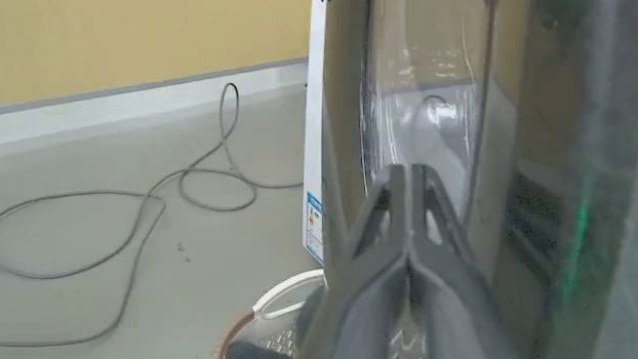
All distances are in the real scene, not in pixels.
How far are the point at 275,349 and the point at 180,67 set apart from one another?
2.565ft

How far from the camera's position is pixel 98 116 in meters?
1.132

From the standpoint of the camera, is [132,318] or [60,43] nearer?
[132,318]

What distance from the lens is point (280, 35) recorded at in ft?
4.065

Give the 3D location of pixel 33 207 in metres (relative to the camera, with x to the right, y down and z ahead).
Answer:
(-0.479, 0.046, 0.929)

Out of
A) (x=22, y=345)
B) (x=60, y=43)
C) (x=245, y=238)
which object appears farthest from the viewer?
(x=60, y=43)

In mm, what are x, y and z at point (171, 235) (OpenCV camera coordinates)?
(-238, 91, 880)

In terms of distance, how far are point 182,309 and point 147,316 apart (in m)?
0.045

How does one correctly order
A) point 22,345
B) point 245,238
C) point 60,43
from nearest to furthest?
point 22,345 < point 245,238 < point 60,43

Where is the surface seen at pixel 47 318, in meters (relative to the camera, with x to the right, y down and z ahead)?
(-0.361, 0.186, 0.740)

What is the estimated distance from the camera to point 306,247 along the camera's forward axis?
0.806m

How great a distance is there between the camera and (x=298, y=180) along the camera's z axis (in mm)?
1017

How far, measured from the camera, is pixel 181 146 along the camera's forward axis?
1.104 metres

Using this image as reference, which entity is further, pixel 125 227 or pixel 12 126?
pixel 12 126

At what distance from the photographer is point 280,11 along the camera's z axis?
47.28 inches

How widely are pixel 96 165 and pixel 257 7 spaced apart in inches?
18.88

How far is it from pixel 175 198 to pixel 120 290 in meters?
0.220

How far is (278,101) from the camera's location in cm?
128.8

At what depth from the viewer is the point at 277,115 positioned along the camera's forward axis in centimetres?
122.5

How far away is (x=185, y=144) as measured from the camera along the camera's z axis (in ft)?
3.645

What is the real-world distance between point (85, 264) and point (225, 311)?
23.7cm

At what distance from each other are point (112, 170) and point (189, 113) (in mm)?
256

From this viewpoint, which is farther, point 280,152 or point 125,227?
point 280,152
